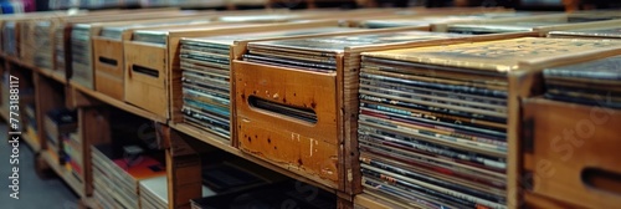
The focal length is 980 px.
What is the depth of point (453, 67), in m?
1.272
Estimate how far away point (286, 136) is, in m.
1.551
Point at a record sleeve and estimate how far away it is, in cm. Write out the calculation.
Location: (345, 41)
Endpoints: (249, 46), (457, 36)
Size in pixels = sqrt((457 - 249)^2 + (46 - 36)^2) = 208 px
Physical size ≈ 34.0 cm
Distance from the camera = focal length * physical size / size in pixels = 980 * 34.0 / 208 = 160.2 cm
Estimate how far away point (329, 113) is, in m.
1.449
